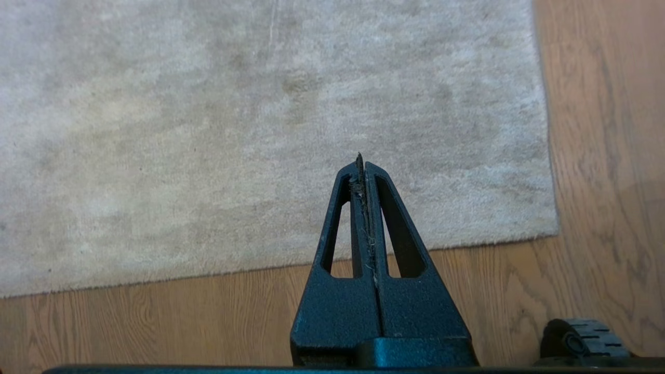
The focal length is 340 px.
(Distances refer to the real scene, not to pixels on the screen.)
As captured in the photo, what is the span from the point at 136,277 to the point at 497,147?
2.267 feet

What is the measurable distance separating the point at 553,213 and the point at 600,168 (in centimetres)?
11.8

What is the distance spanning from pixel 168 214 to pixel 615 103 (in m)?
0.818

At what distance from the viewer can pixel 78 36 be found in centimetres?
65.6

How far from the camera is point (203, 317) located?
0.612 m

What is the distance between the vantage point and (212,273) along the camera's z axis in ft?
2.003

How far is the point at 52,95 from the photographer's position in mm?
656

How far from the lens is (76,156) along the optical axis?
646 millimetres

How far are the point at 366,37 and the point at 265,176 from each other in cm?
31.1

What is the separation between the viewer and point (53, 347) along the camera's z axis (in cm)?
63.5

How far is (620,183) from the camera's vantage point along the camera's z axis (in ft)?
1.863

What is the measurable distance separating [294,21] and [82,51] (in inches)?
16.56

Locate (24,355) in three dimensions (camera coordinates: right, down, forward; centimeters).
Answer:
(-58.6, 31.4, 63.8)

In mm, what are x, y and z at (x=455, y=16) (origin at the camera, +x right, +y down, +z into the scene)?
(220, -310, 595)

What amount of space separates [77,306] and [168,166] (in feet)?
1.052

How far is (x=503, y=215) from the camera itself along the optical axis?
0.559 metres

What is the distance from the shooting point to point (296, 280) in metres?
0.600

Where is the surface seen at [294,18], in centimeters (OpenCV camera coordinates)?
(-6.9, -31.7, 61.9)
